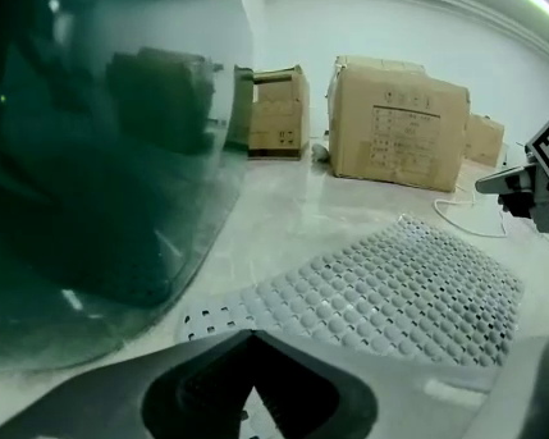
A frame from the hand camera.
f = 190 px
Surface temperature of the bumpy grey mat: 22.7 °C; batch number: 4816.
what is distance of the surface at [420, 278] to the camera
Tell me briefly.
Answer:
Maybe 303 millimetres.
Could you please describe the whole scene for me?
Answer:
A pale surface holds a light grey, bumpy mat with small holes, with cardboard boxes standing behind it near a pale wall. A large, shiny, dark teal translucent object fills the left side, and part of a dark mechanical device shows at the right edge. Dark gripper parts appear along the bottom.
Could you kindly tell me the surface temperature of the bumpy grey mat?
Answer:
The surface temperature of the bumpy grey mat is 22.7 °C.
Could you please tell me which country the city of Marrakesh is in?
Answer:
Morocco.
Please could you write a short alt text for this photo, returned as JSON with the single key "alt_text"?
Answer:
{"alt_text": "Wrist-camera view of a bumpy grey mat on a pale surface, with cardboard boxes behind and a shiny teal object on the left."}
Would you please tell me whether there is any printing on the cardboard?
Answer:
Yes, there is.
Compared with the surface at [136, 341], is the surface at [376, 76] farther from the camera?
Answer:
yes
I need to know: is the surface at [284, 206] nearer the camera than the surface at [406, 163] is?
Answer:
yes
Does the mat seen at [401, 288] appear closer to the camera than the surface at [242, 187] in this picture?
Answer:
yes
